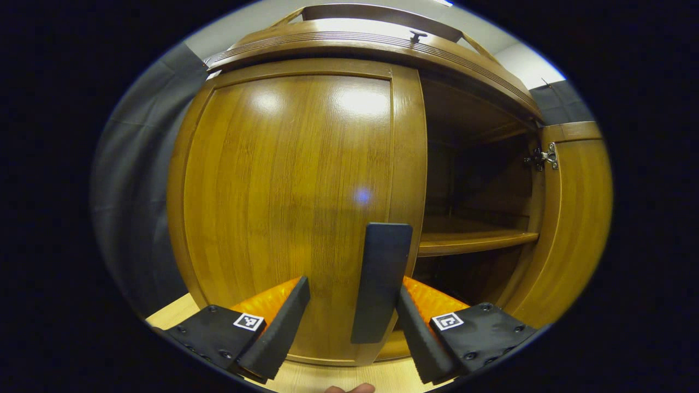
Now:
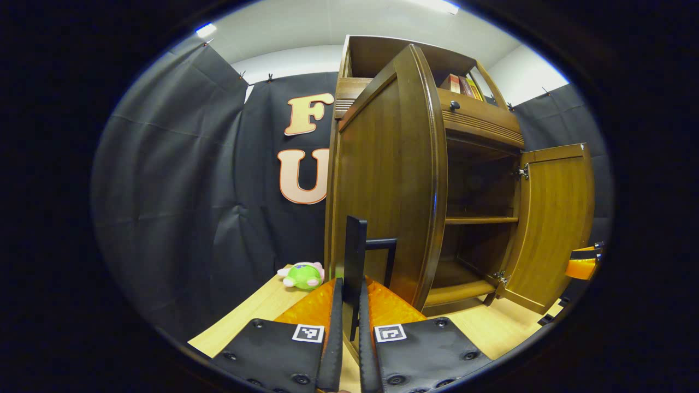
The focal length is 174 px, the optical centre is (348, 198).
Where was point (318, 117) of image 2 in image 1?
hidden
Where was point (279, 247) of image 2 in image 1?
hidden
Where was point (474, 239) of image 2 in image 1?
[459, 257]
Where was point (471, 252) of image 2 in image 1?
[454, 275]
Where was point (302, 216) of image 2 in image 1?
hidden
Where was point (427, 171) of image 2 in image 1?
moved
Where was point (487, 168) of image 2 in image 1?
[485, 152]
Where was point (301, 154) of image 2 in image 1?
hidden
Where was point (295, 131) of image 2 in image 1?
hidden
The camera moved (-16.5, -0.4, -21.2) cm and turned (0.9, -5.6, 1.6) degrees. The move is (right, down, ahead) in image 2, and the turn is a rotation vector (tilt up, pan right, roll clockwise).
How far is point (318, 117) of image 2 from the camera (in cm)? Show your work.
Match in image 1: hidden, so can't triangulate
Depth ~ 87.3 cm
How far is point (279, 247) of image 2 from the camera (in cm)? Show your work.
Match in image 1: hidden, so can't triangulate
Depth ~ 97.9 cm
